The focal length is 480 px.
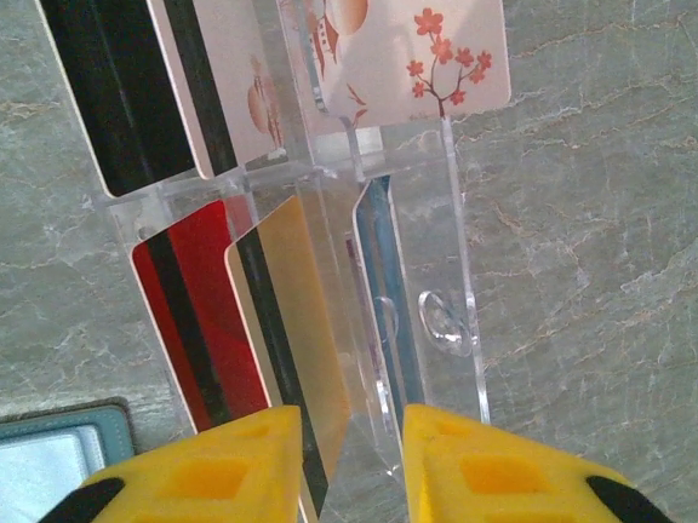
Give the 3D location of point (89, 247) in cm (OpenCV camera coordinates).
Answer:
(-10.3, -0.6, 18.6)

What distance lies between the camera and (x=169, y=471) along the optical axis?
2.65 inches

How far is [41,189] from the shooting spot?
0.580 ft

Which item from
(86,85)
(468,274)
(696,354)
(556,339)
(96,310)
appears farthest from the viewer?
(696,354)

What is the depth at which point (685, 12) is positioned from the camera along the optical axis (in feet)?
0.706

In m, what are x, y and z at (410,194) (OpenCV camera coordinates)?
(0.027, -0.030, 0.210)

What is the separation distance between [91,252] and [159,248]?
7.6 centimetres

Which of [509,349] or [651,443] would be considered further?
[651,443]

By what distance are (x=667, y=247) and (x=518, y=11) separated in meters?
0.151

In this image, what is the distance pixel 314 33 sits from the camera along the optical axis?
0.363 ft

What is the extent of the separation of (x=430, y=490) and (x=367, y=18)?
91mm

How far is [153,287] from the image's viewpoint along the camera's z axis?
127 mm

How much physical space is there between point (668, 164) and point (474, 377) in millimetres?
147

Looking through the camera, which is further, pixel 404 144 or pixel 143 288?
pixel 404 144

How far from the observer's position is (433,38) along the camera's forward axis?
95mm

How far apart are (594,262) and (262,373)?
199 millimetres

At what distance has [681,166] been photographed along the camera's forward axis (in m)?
0.239

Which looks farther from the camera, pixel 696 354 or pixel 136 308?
pixel 696 354

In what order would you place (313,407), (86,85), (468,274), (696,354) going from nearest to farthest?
1. (86,85)
2. (313,407)
3. (468,274)
4. (696,354)

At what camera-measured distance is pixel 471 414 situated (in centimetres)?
25.4

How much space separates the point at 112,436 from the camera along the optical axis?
20.9cm

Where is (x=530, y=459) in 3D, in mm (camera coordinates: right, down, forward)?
(27, 29, 70)

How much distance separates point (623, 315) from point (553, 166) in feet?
0.325
